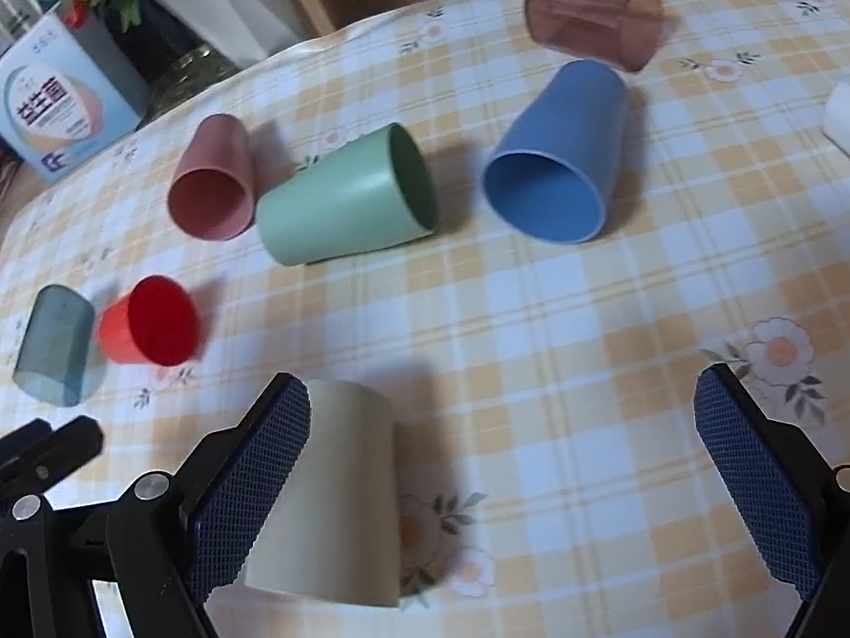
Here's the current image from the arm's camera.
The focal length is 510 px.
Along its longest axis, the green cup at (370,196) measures 0.117 metres.
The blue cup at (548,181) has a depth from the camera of 0.315 metres.
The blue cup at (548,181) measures 0.063 metres across.
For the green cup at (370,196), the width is 0.062 metres.
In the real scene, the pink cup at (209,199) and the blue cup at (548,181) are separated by 0.279 metres, point to point.
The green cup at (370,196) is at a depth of 0.276 metres.
